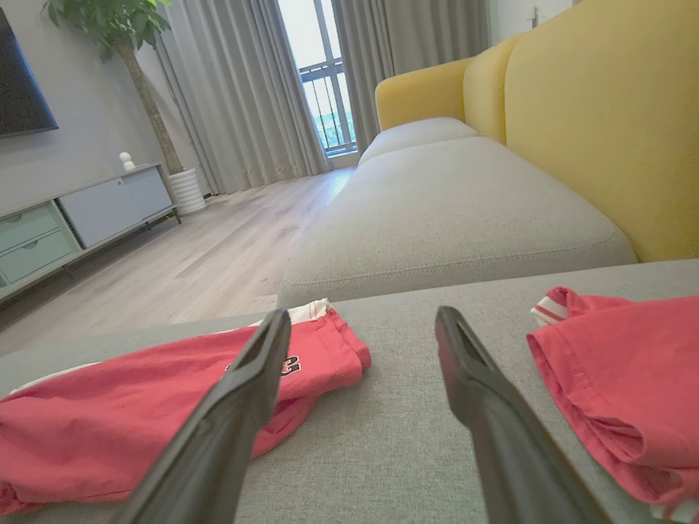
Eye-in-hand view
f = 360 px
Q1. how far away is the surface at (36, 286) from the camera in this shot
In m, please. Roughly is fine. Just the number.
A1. 2.2

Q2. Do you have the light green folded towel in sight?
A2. No.

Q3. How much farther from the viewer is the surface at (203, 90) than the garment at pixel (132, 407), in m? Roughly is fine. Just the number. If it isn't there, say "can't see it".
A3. 3.3

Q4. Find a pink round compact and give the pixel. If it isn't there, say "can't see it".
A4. can't see it

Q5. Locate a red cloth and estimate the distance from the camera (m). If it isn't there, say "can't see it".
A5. (685, 364), 0.2m

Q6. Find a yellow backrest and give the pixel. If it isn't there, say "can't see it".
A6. (655, 132)

